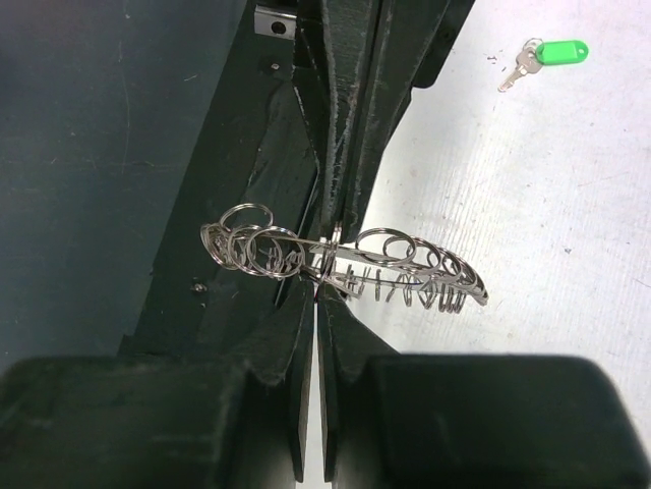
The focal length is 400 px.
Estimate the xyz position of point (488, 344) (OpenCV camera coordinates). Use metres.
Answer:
(0.150, 0.092, 0.360)

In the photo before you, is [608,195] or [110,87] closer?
[608,195]

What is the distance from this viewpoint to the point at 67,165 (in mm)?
442

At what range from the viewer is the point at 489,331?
0.362 m

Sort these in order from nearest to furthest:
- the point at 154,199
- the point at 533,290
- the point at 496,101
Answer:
the point at 533,290, the point at 496,101, the point at 154,199

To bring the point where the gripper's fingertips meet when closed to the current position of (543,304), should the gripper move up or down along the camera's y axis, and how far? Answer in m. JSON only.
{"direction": "down", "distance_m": 0.036}

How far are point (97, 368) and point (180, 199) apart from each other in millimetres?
411

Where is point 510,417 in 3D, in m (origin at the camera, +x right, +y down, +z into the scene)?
(0.014, 0.013, 0.031)

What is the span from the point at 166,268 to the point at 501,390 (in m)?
0.418

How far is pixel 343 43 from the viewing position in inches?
4.37

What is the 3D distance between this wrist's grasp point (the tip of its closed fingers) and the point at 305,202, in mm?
261

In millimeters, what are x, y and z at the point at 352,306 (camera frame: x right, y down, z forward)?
(28, 60, 382)

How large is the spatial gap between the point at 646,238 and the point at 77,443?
17.64 inches

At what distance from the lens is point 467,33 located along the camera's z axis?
40.1 cm

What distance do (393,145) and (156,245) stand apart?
26.3cm

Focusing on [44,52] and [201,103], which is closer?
[201,103]

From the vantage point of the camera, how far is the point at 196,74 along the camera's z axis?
0.435 meters

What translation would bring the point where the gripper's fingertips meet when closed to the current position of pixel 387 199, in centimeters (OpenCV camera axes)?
(6.5, -6.1, 24.1)

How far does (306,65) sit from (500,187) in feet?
0.918

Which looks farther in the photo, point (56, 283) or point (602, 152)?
point (56, 283)

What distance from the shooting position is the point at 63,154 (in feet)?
1.457

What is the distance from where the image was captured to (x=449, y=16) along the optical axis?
0.465ft

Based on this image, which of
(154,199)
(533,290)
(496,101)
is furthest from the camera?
(154,199)

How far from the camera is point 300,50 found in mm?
156

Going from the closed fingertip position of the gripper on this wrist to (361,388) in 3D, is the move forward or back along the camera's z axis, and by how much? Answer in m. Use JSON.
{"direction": "back", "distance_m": 0.107}

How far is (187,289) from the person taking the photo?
0.404 m

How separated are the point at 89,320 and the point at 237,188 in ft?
0.681
